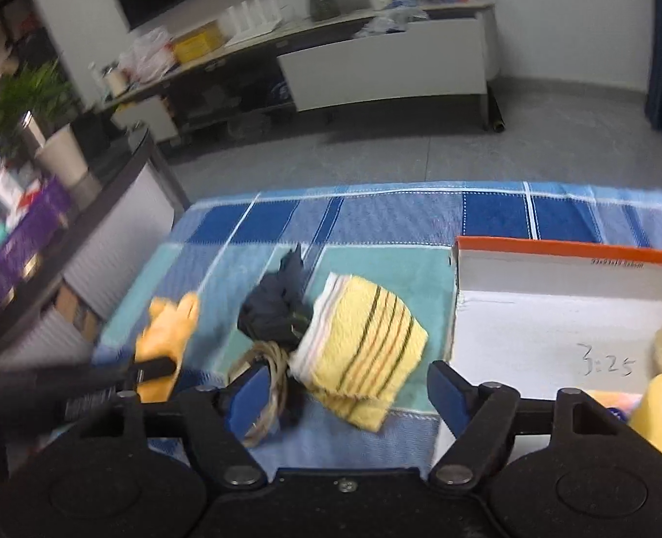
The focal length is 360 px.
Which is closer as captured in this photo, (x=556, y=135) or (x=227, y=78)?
(x=556, y=135)

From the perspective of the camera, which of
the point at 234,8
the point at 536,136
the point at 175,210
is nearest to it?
the point at 175,210

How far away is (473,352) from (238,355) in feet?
0.557

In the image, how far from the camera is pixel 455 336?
0.223 metres

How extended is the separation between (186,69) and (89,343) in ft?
3.816

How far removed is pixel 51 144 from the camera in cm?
51.2

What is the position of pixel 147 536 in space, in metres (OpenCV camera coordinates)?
(-0.027, 0.038, 0.037)

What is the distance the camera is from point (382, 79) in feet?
3.189

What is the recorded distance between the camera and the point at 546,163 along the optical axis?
3.007 ft

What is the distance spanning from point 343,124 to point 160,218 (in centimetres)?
90.9

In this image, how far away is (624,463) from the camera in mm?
45

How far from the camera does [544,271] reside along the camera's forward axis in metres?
0.205

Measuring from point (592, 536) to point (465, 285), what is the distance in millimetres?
215

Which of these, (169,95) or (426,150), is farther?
(169,95)

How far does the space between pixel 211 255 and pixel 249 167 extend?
107.3 centimetres

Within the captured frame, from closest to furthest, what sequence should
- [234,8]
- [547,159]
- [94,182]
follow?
[94,182]
[547,159]
[234,8]

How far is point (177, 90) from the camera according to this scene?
1.304 meters

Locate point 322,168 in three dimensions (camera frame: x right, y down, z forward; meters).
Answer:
(-0.028, -0.336, 1.183)

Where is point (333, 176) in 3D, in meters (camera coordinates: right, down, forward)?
(0.007, -0.293, 1.131)

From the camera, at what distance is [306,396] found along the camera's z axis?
8.94 inches

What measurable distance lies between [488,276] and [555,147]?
103.8cm

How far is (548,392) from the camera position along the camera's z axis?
0.577 ft

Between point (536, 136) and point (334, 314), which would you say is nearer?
point (334, 314)
